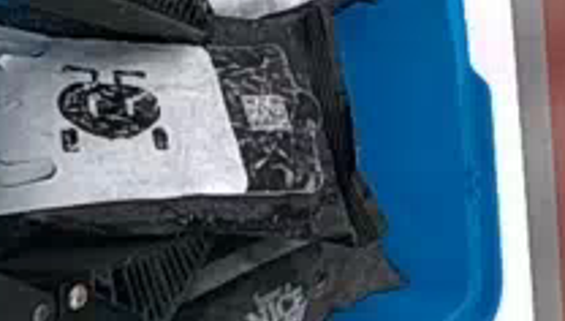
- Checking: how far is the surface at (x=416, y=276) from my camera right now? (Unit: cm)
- Around 29.2 cm
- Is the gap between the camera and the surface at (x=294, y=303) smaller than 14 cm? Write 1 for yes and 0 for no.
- 0
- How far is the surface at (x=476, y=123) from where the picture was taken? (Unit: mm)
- Around 268 mm
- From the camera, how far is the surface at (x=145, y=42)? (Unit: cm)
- Around 20.0 cm
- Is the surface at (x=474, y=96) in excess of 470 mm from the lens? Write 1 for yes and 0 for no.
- 0
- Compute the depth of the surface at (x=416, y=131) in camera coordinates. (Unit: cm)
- Around 28.1 cm
